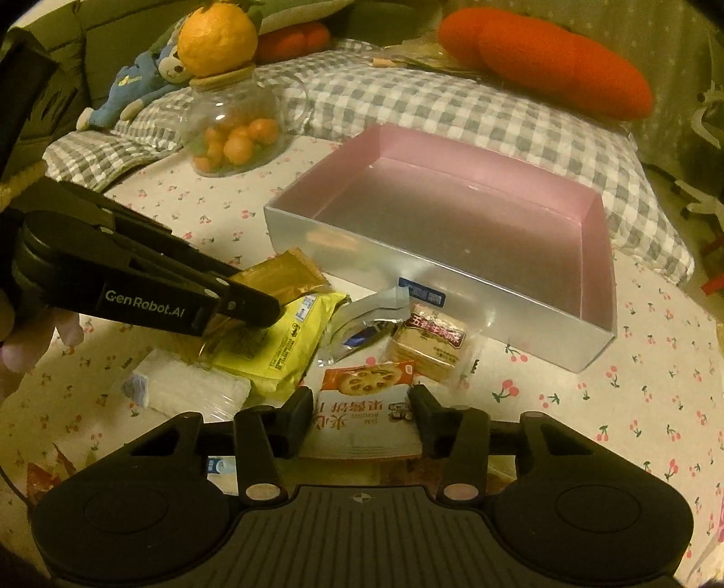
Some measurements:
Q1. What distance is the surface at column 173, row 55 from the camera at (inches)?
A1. 16.9 inches

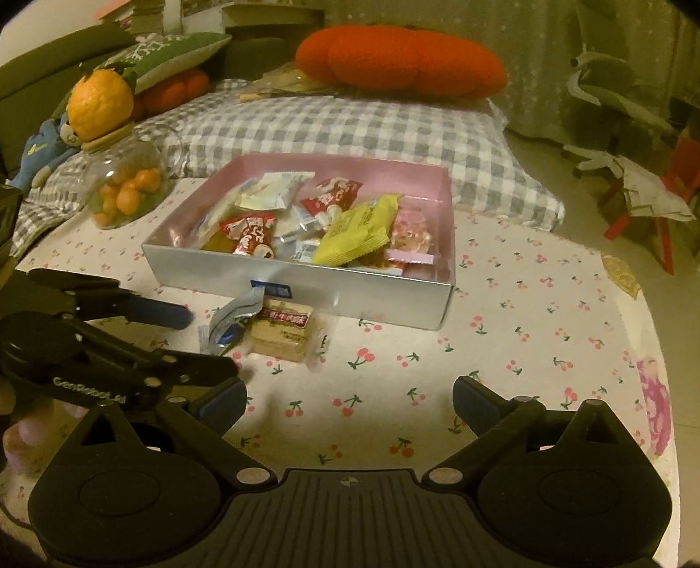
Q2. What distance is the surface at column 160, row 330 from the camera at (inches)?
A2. 9.0 inches

